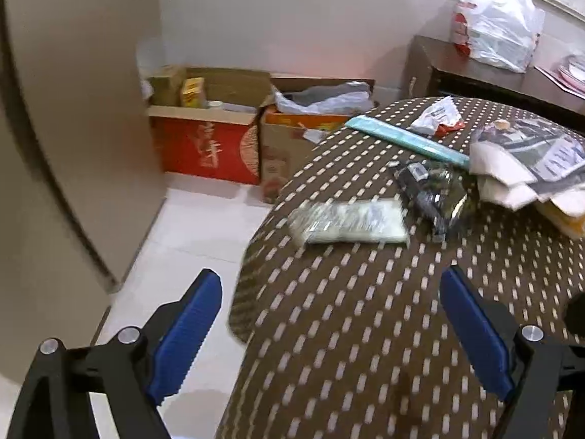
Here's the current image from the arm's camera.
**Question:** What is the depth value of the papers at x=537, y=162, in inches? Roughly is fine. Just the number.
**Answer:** 8

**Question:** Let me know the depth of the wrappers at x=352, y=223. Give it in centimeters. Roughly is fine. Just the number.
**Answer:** 19

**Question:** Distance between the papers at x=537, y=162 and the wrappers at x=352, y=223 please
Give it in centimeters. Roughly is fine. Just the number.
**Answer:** 15

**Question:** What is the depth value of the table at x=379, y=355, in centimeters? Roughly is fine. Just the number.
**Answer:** 14

